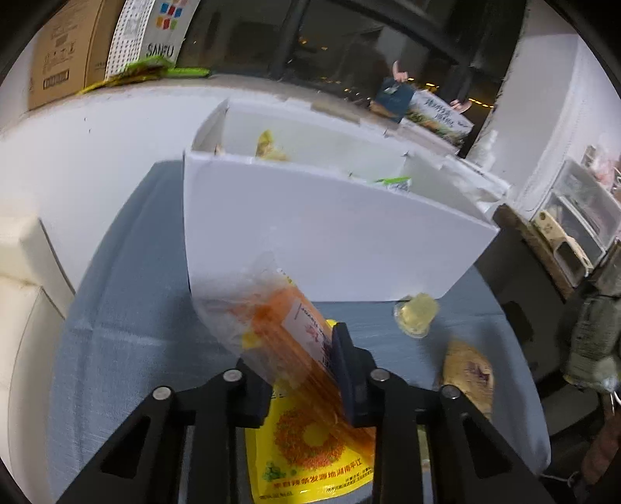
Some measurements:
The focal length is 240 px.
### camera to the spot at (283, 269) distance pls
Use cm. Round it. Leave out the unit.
17

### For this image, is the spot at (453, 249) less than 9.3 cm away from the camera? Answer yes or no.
No

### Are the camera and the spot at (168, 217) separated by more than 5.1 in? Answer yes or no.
Yes

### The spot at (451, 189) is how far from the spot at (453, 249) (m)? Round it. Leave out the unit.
0.11

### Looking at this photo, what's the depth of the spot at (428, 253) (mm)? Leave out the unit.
183

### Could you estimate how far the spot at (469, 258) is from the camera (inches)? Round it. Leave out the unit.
8

